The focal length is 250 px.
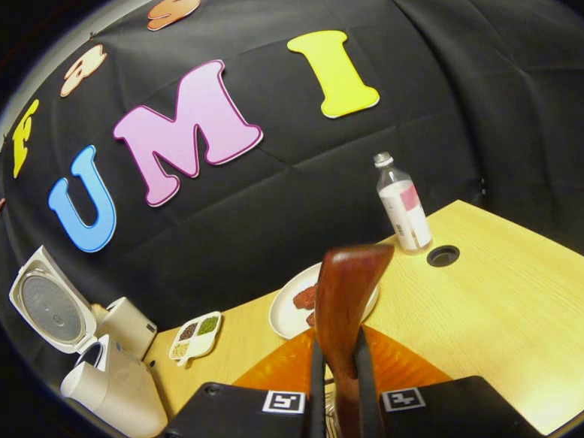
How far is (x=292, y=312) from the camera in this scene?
0.404 m

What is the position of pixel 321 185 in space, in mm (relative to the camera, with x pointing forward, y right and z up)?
(574, 69, 91)

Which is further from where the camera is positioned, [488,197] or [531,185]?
[488,197]

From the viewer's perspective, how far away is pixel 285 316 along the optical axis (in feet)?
1.301

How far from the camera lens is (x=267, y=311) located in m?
0.464

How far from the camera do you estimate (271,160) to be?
0.555 meters

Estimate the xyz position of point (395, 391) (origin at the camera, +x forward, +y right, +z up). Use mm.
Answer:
(62, 35, -74)

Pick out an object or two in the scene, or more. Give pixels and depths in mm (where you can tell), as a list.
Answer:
- white plate [288,310]: 411 mm
- wooden spoon [345,306]: 95 mm
- chopstick holder [328,427]
- cooker [108,382]
- little divided dish [195,335]: 475 mm
- small bottle [403,205]: 332 mm

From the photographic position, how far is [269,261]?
24.38 inches

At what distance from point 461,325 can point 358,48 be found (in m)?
0.729

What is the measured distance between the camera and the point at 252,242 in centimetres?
60.5

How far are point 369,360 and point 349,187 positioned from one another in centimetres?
52.2

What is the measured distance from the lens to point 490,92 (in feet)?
1.328

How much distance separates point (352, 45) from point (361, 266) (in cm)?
68.9

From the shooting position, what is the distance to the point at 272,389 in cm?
7.5

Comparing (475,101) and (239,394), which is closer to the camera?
(239,394)

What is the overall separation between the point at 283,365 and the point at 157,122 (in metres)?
0.661

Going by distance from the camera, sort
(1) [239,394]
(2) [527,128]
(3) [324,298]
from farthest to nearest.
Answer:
(2) [527,128] > (3) [324,298] > (1) [239,394]
